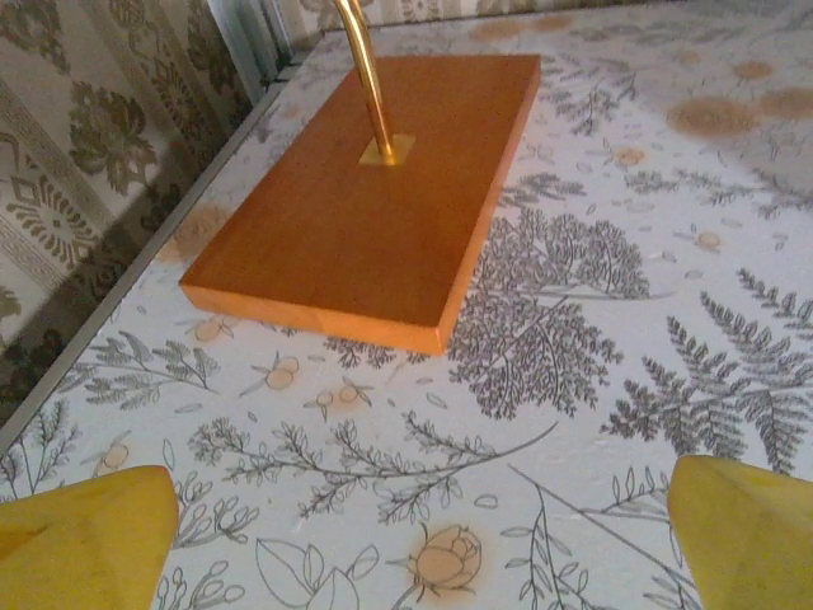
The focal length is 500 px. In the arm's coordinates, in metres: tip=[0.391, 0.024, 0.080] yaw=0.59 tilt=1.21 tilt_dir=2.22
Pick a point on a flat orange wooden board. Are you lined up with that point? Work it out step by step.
Flat orange wooden board: at (369, 192)
Where the gripper would land, going straight down: (453, 577)
Offset right in the image ≈ -0.029 m
Offset up in the image ≈ 0.159 m
Image right, in the arm's axes = (cos(yaw), sin(yaw)) = (cos(0.59), sin(0.59)) = (0.831, 0.556)
Image up, in the arm's axes = (-sin(yaw), cos(yaw)) = (-0.556, 0.831)
Move = offset right · image right + offset up · image up = -0.029 · (0.831, 0.556) + 0.159 · (-0.556, 0.831) = (-0.113, 0.116) m
Target = tip + move = (0.391, 0.024) + (-0.113, 0.116) = (0.278, 0.140) m
Length of the move = √((-0.113)² + 0.116²) = 0.162 m
Lined up (within 0.02 m)? 0.162 ≥ 0.02, so no
